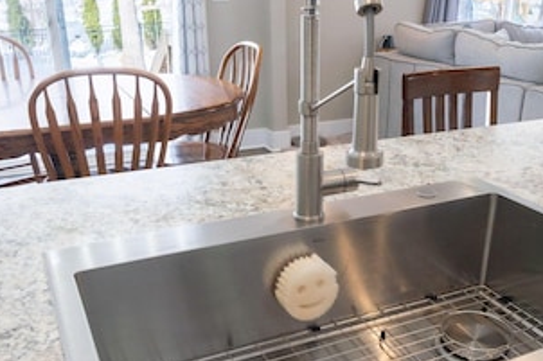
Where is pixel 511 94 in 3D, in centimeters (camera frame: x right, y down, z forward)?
(145, -52, 347)

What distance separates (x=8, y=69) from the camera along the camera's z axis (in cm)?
388

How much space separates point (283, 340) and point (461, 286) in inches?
14.9

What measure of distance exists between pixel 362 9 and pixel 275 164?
573 mm

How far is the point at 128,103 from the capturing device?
2.55 metres

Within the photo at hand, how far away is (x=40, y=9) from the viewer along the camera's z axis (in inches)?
162

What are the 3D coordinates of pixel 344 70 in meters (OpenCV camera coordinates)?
(0.62, -0.90, 4.96)

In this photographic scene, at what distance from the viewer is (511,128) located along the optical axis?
5.18 feet

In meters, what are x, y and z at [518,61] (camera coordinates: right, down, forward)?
(1.50, -0.72, 3.50)

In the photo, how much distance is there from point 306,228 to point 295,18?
12.4 feet

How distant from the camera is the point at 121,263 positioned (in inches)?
34.4

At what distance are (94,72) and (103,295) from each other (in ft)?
4.70

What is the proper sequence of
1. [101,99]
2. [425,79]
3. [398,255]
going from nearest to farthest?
[398,255]
[425,79]
[101,99]

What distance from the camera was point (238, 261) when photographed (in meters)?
0.94

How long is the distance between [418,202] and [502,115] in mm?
2794

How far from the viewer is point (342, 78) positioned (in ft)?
16.4

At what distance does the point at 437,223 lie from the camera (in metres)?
1.08

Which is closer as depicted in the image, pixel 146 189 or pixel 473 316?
pixel 473 316

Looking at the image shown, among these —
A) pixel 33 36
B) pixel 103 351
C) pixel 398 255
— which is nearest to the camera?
pixel 103 351

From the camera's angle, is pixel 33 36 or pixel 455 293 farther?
pixel 33 36

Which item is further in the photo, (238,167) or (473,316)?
(238,167)

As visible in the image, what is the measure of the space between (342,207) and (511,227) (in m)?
0.33

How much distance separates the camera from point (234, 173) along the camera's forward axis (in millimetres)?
1271
